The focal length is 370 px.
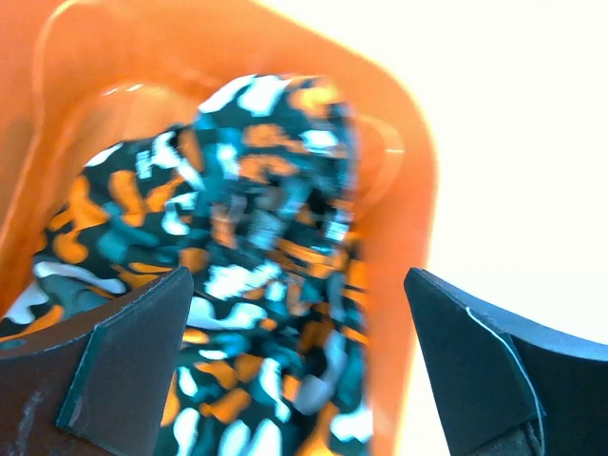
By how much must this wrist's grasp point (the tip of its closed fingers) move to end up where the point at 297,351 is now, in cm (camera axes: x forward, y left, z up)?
(13.0, 0.4, -7.2)

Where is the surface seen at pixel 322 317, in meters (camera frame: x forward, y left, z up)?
(0.310, -0.014, -0.072)

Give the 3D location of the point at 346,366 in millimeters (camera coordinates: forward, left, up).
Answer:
(264, -29, -96)

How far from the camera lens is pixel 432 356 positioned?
0.405 ft

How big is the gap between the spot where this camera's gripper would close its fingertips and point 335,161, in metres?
0.071

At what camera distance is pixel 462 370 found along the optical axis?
10.1 cm

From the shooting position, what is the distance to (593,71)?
14.47 inches

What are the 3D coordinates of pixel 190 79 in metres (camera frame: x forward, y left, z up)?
(0.296, 0.093, 0.123)

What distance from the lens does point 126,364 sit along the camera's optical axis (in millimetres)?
95

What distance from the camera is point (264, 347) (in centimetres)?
26.7

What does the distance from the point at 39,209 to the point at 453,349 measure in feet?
0.973

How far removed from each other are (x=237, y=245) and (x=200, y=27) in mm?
146

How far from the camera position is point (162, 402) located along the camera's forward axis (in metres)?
0.119

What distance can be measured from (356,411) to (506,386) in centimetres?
19.1

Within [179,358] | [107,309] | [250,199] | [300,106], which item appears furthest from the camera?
[179,358]

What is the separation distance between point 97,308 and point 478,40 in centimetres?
44.9

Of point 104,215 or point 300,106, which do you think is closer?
point 300,106

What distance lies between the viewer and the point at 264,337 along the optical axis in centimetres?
27.2

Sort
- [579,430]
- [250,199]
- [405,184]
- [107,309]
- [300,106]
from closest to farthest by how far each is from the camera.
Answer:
[579,430]
[107,309]
[300,106]
[250,199]
[405,184]

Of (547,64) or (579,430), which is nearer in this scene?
(579,430)

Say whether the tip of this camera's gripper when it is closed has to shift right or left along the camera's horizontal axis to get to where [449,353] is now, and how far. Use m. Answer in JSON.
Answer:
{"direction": "right", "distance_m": 0.045}

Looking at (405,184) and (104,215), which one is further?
(405,184)

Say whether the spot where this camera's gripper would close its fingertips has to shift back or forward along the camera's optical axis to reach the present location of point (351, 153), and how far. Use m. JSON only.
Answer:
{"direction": "forward", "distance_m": 0.054}

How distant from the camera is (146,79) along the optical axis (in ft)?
1.001

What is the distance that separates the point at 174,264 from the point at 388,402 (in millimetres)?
173

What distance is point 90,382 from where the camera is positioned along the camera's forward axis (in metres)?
0.079

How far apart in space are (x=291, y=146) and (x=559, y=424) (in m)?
0.150
